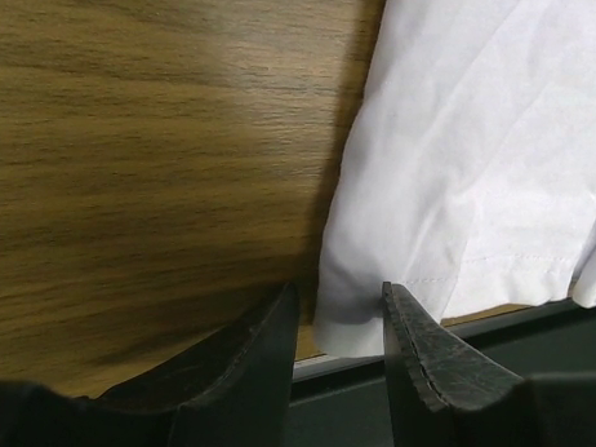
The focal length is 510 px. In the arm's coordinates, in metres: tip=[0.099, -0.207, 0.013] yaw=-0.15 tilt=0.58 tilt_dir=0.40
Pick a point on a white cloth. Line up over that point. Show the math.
White cloth: at (559, 125)
Spot straight below the gripper: (338, 292)
Gap right in the picture ≈ 0.081 m
Gap up in the picture ≈ 0.037 m
Picture right, in the arm's axes = (cos(yaw), sin(yaw)) = (cos(-0.15), sin(-0.15)) = (0.989, -0.149)
Picture up, in the arm's axes = (-sin(yaw), cos(yaw)) = (0.149, 0.989)
Move = gap right × picture right + gap up × picture up = 0.081 × (0.989, -0.149) + 0.037 × (0.149, 0.989) = (0.086, 0.025) m
Goal = tip + move = (0.099, -0.207) + (0.086, 0.025) = (0.185, -0.182) m
Distance to move = √(0.086² + 0.025²) = 0.090 m
Lined up before the move (within 0.02 m)? 0.090 ≥ 0.02, so no
